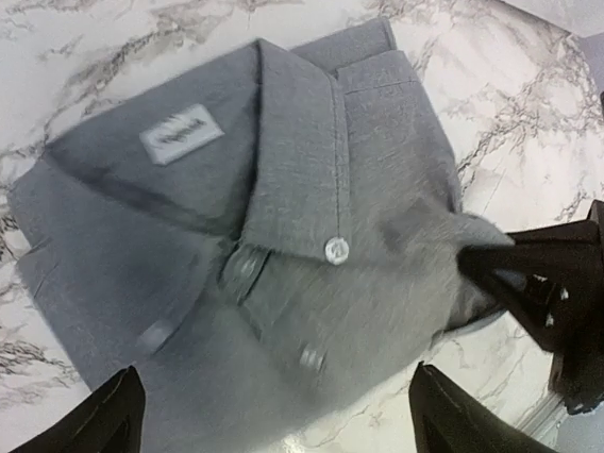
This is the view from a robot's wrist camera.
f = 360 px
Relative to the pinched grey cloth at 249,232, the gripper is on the right.
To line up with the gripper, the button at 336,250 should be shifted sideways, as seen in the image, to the left.
